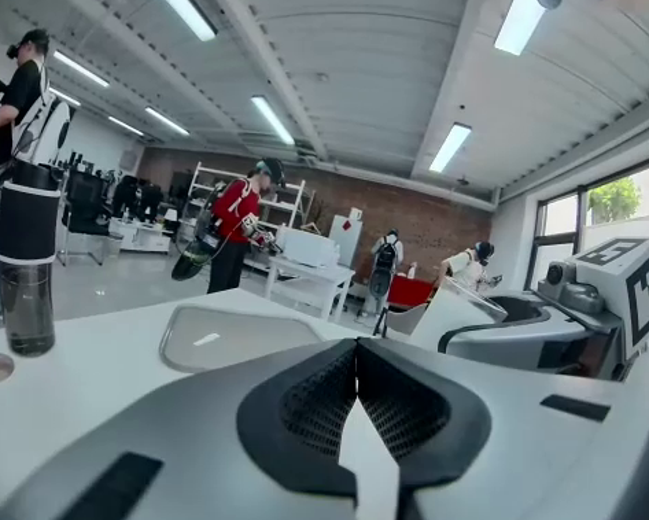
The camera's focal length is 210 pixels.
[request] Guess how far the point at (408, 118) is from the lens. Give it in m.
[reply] 2.27 metres.
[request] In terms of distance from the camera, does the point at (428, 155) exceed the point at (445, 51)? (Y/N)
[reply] Y.
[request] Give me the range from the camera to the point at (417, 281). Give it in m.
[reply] 3.70 metres.
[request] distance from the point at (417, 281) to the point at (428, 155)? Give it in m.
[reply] 2.36 metres.
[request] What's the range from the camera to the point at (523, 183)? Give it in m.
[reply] 2.36 metres.
